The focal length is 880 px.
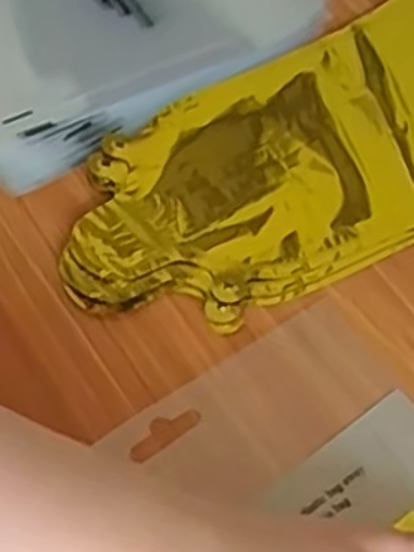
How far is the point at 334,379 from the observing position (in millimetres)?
371

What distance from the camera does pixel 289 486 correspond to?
343mm

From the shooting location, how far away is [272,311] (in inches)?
15.19

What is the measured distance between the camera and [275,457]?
1.147 feet

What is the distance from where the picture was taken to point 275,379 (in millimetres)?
367

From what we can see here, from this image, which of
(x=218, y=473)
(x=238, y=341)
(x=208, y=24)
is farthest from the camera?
(x=208, y=24)

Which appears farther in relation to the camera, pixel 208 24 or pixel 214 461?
pixel 208 24

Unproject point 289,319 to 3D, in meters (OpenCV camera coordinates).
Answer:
(0.035, 0.019, 0.385)

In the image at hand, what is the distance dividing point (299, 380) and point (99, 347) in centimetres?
8.5

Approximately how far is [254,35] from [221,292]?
0.509ft

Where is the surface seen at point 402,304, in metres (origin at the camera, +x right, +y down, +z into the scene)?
(0.086, 0.013, 0.396)

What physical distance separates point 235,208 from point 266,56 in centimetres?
9.7

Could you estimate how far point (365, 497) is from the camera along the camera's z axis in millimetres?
345

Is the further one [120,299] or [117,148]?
[117,148]

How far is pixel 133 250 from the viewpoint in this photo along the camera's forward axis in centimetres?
39.0

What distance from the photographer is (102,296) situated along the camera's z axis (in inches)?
14.85

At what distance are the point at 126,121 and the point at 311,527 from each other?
21.4cm

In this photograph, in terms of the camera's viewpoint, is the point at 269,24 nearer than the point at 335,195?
No

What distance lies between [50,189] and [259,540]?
7.57 inches

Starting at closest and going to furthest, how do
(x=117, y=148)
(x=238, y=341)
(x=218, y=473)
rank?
(x=218, y=473)
(x=238, y=341)
(x=117, y=148)

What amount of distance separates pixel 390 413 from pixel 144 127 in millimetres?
178

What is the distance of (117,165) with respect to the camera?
1.362 feet

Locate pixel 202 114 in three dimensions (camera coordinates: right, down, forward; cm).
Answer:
(-0.2, -7.9, 43.7)
